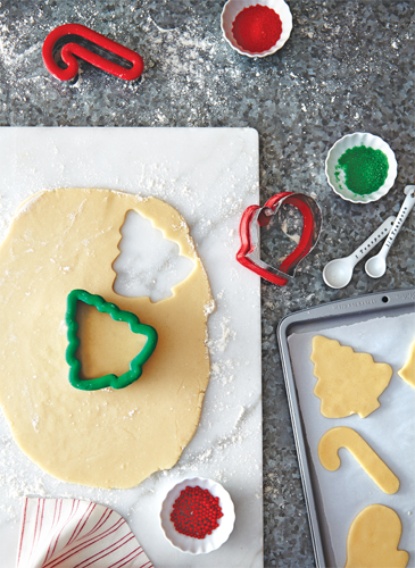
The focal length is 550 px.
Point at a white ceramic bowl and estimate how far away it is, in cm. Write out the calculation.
Position in the image: (208, 539)
Opposite edges: (182, 551), (217, 483)
Size in the image = sqrt((217 - 182)^2 + (551 - 483)^2) = 76 px
Real size ≈ 6.8 cm
Depth = focal length * real size / size in the image = 550 * 6.8 / 76 = 49.2 cm
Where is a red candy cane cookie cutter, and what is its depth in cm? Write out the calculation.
Position in the image: (89, 53)
Opposite edges: (43, 44), (143, 64)
Size in the image = sqrt((143 - 43)^2 + (64 - 44)^2) = 102 px
Real size ≈ 9.6 cm
Depth = focal length * real size / size in the image = 550 * 9.6 / 102 = 51.8 cm
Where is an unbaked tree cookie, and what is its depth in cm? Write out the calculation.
Position in the image: (347, 378)
Opposite edges: (313, 337), (376, 408)
Size in the image = sqrt((376 - 313)^2 + (408 - 337)^2) = 95 px
Real size ≈ 8.9 cm
Depth = focal length * real size / size in the image = 550 * 8.9 / 95 = 51.5 cm
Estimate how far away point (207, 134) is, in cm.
52.5
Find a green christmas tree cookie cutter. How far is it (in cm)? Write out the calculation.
Position in the image: (116, 317)
Opposite edges: (77, 290), (126, 385)
Size in the image = sqrt((126 - 77)^2 + (385 - 290)^2) = 107 px
Real size ≈ 9.4 cm
Depth = focal length * real size / size in the image = 550 * 9.4 / 107 = 48.3 cm
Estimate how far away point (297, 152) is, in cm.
53.2
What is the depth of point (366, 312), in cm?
52.0
